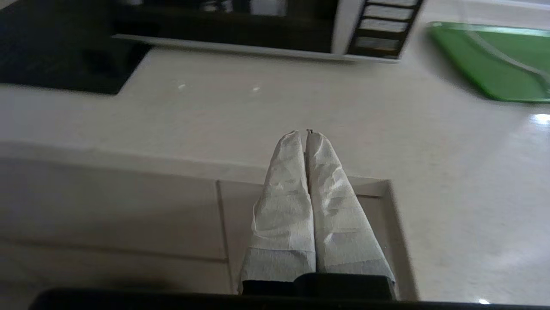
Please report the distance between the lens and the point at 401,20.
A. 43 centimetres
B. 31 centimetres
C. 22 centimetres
A
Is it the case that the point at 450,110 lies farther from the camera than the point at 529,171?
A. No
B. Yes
B
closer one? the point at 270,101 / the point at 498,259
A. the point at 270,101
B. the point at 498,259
B
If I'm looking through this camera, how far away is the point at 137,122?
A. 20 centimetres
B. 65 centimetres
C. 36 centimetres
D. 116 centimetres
C
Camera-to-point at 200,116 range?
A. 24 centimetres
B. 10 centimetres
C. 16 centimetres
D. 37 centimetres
D
